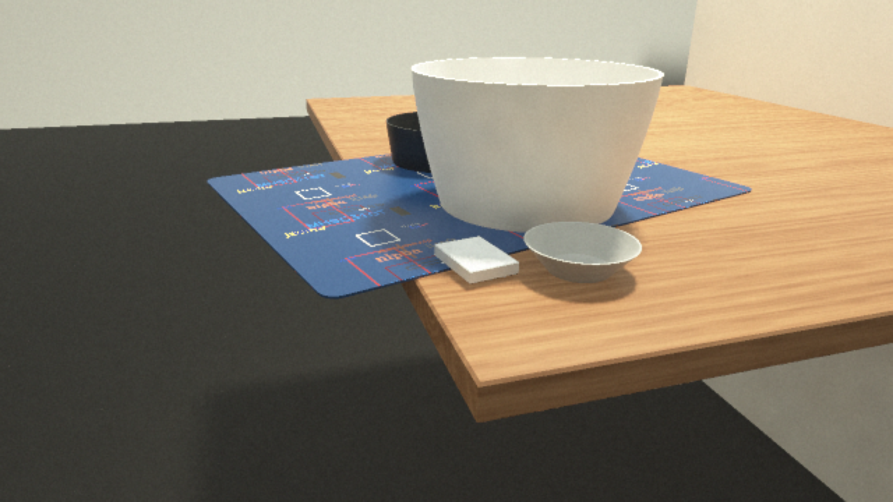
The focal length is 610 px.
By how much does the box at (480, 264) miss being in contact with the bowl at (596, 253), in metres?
0.013 m.
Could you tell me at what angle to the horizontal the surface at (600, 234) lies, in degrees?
50 degrees.
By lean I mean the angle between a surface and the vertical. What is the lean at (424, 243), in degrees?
90 degrees.
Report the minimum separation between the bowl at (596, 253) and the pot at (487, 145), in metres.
0.024 m.
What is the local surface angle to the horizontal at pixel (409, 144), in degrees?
82 degrees.
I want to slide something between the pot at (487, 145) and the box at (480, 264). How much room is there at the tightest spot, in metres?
0.042 m.
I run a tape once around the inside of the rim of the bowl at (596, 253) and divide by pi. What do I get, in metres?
0.086 m.
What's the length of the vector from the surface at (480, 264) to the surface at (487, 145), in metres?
0.110 m.
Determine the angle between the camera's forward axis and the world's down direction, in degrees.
67 degrees.
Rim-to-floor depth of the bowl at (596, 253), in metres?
0.021 m.
